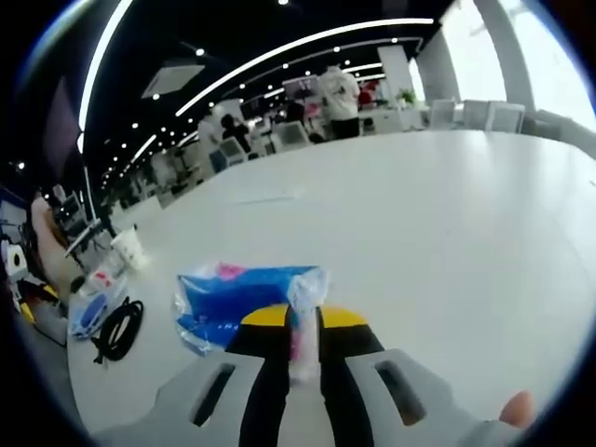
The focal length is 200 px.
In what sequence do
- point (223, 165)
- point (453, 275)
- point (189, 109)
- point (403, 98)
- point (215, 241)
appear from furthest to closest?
1. point (189, 109)
2. point (223, 165)
3. point (403, 98)
4. point (215, 241)
5. point (453, 275)

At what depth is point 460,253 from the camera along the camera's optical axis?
0.477 feet

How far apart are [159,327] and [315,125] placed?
2703 millimetres

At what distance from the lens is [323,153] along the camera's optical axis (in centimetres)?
71.1

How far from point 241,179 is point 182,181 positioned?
5.025 m

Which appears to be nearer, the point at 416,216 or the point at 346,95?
the point at 416,216

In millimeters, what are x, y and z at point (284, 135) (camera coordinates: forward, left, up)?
(2519, 237, 1146)

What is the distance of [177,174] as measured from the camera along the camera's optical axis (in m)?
4.540

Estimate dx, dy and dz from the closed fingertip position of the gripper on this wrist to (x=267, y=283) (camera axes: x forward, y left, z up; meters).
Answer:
(0.006, 0.036, 0.010)

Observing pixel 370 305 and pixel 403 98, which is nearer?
pixel 370 305

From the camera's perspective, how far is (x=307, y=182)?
44.6 cm

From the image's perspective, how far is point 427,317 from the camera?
11.1 centimetres

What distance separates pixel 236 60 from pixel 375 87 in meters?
3.593

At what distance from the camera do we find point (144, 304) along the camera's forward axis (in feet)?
0.677

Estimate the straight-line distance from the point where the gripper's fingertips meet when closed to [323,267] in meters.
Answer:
0.070

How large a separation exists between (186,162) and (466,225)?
18.710 feet

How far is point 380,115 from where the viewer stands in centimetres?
235.3

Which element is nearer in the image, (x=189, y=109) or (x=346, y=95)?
(x=346, y=95)

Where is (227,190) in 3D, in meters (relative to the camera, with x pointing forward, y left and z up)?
(0.631, 0.251, 0.099)

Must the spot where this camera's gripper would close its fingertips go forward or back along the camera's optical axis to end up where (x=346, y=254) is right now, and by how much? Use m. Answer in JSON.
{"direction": "forward", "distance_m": 0.076}

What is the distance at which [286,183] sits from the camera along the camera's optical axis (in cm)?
48.3

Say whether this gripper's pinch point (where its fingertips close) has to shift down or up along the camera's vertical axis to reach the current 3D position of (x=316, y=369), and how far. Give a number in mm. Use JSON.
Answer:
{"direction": "down", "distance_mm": 46}

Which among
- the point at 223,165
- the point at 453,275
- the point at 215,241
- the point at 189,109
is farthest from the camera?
the point at 189,109

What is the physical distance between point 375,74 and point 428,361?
5.939 m

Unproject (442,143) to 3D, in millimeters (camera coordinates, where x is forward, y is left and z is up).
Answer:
(467, -438, 236)

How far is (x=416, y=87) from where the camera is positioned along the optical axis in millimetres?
3777

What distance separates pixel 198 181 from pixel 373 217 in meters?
5.466
